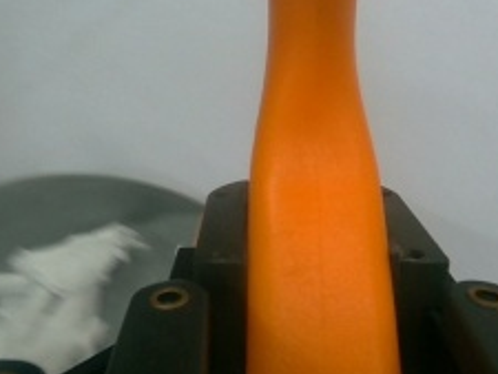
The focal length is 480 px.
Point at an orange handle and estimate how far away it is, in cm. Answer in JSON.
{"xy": [324, 361], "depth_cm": 6.8}
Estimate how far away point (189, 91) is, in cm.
27.2
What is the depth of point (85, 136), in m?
0.27
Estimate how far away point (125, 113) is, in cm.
27.3
